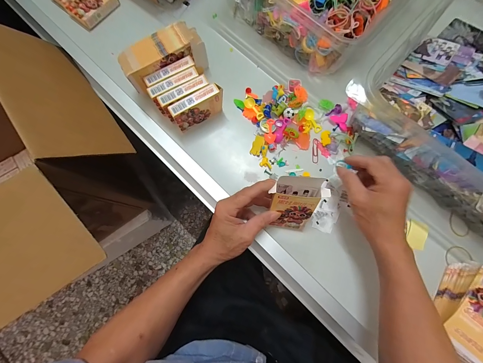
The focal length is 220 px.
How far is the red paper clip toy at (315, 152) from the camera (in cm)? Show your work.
Edge pixels: (315, 138), (315, 163)
Real span: about 4.8 cm
Span in pixels = 163 - 138 = 25 px
Depth = focal length * real span / span in pixels = 220 * 4.8 / 25 = 42.2 cm
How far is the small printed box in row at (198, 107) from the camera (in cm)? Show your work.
Edge pixels: (171, 116), (222, 89)
Real span: about 10.3 cm
Span in pixels = sqrt((222 - 171)^2 + (116 - 89)^2) = 58 px
Depth = focal length * real span / span in pixels = 220 * 10.3 / 58 = 39.1 cm
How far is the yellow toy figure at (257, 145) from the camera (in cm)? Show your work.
Edge pixels: (261, 135), (253, 155)
Real span: about 4.1 cm
Span in pixels = sqrt((261 - 253)^2 + (155 - 135)^2) = 22 px
Depth = focal length * real span / span in pixels = 220 * 4.1 / 22 = 41.0 cm
